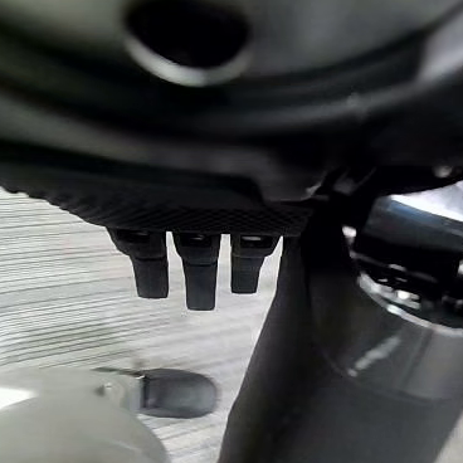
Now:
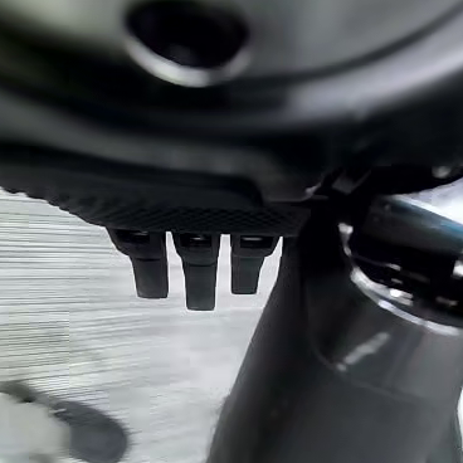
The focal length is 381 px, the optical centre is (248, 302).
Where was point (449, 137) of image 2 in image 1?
on the gripper
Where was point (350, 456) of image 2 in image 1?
on the gripper
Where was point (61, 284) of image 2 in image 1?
[199, 365]
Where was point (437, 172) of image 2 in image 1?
on the gripper
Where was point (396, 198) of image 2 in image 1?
on the gripper
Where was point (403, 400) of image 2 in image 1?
on the gripper
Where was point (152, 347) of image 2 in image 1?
hidden
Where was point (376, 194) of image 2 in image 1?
on the gripper
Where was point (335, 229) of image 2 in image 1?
on the gripper
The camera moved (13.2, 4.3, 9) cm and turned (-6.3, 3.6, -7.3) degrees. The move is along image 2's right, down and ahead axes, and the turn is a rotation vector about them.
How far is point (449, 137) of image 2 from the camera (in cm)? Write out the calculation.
Match in image 1: it moves with the camera, so can't triangulate
Depth by eye ≈ 5.3 cm
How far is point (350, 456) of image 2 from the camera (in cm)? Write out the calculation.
Match in image 1: it moves with the camera, so can't triangulate
Depth by eye ≈ 7.4 cm
